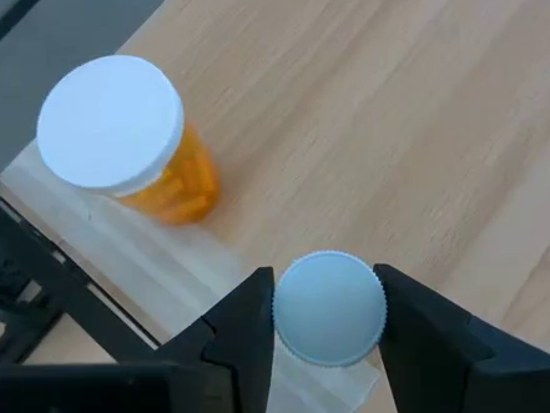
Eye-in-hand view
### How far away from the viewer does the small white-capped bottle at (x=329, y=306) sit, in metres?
0.090 metres

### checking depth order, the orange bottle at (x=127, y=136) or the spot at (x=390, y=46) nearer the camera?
the orange bottle at (x=127, y=136)

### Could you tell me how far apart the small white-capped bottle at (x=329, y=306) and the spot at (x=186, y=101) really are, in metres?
0.146 metres

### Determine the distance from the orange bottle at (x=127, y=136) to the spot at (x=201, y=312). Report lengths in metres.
0.084 metres

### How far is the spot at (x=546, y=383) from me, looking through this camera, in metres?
0.042 metres

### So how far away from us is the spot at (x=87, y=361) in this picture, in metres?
0.320 metres

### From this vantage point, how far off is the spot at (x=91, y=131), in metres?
0.124 metres

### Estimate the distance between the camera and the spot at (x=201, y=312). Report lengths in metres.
0.173 metres

